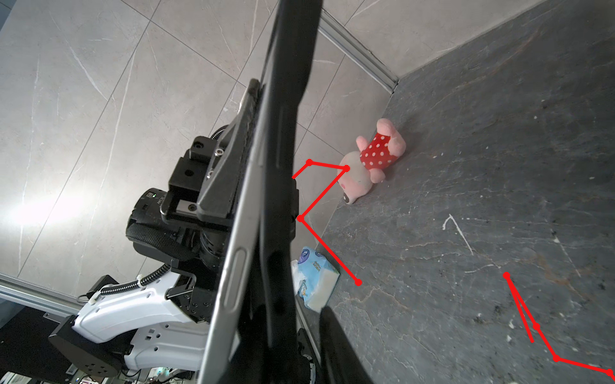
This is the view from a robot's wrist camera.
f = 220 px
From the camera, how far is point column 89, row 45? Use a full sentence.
The camera is separated from point column 89, row 45 by 53.6 cm.
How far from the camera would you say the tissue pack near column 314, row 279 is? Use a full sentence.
Relative to the camera, the tissue pack near column 314, row 279 sits at a depth of 49.5 cm.
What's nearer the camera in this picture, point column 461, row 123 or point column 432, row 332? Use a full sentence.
Comparing how far point column 461, row 123 and point column 432, row 332 are from the camera, the nearer is point column 432, row 332.
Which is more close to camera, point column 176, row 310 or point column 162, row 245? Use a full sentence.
Depth-wise, of point column 176, row 310 and point column 162, row 245, the nearer is point column 162, row 245.
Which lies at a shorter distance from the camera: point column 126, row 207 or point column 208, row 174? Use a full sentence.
Between point column 126, row 207 and point column 208, row 174, the one more in the foreground is point column 208, row 174.
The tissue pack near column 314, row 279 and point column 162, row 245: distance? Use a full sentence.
The tissue pack near column 314, row 279 and point column 162, row 245 are 36.7 cm apart.
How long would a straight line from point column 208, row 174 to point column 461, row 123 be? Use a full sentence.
From point column 208, row 174 to point column 461, row 123 it is 44.8 cm.
